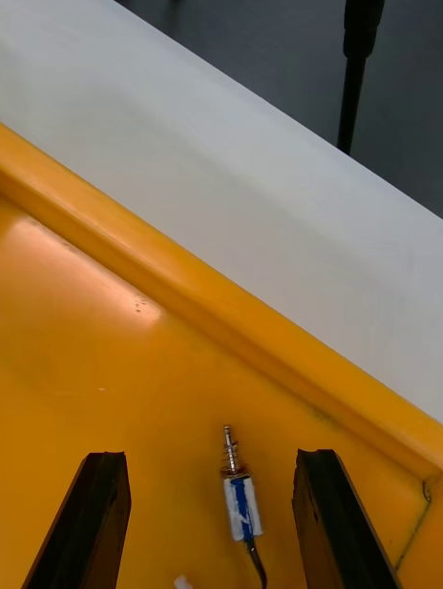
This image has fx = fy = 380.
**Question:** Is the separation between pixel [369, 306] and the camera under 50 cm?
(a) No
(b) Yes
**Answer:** (b) Yes

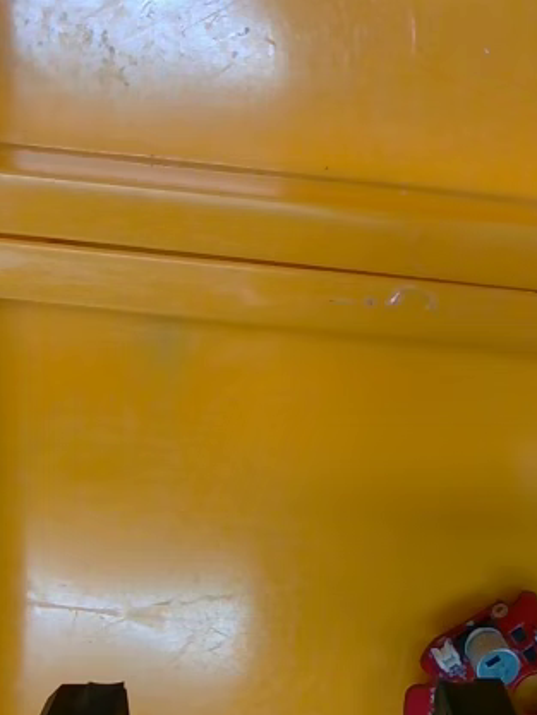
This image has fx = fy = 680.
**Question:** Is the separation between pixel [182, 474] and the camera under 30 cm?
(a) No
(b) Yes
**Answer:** (b) Yes

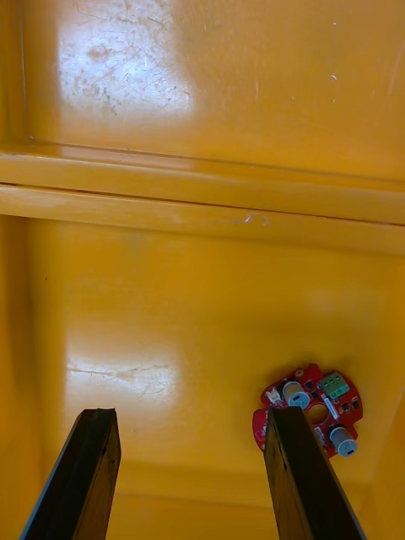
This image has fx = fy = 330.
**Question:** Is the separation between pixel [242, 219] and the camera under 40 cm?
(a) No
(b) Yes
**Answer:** (b) Yes

